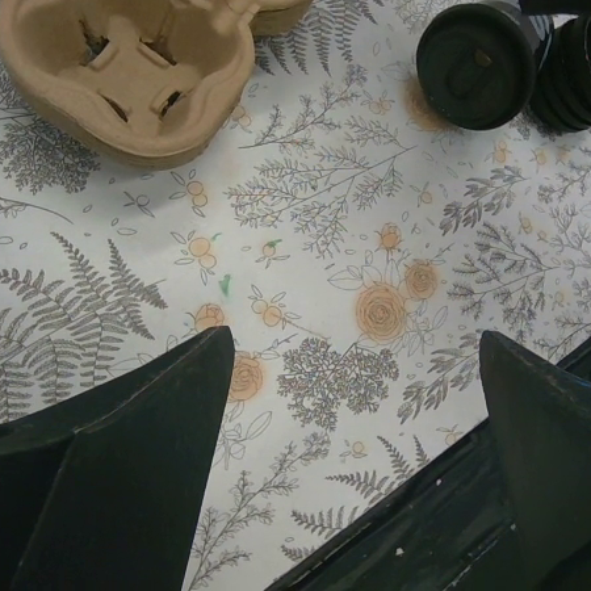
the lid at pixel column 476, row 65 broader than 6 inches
no

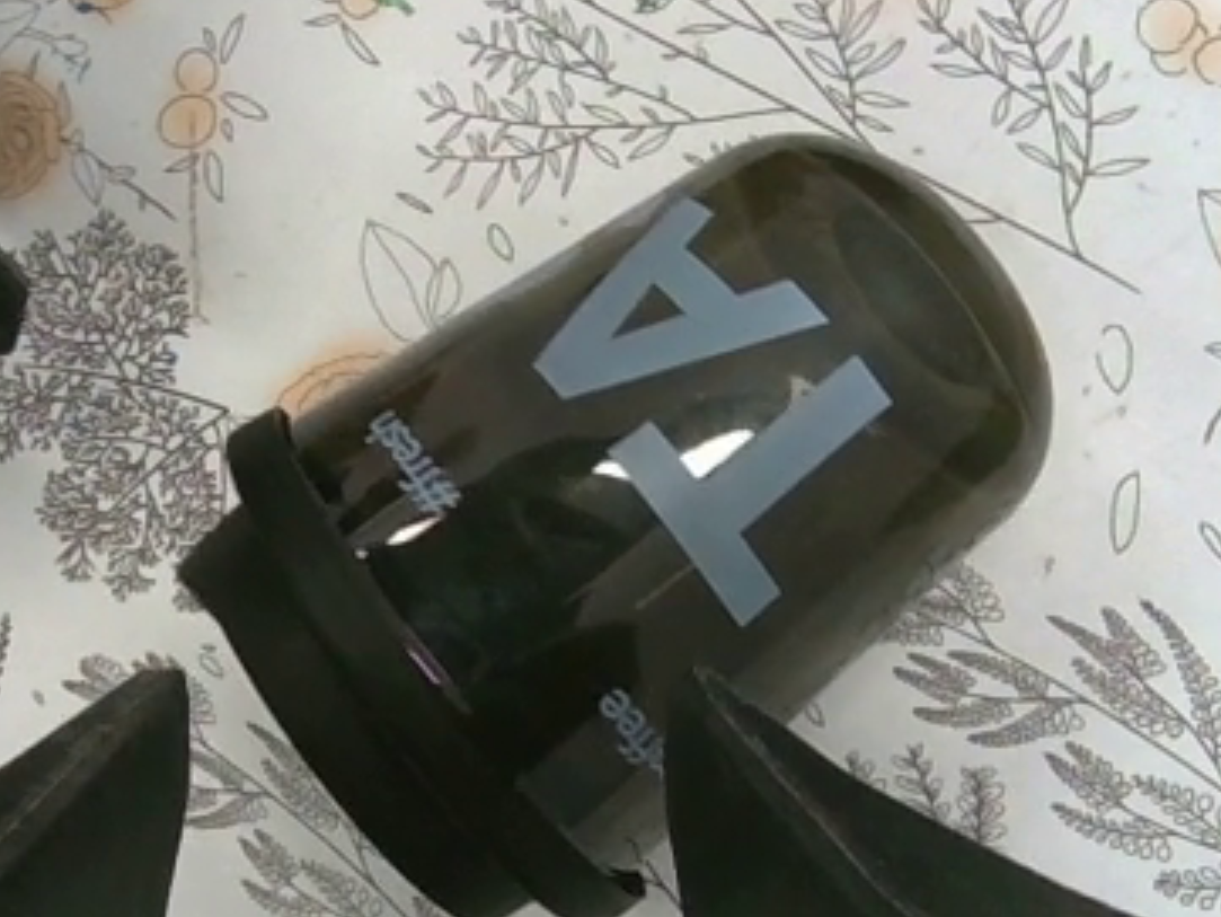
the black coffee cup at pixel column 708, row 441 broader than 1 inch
yes

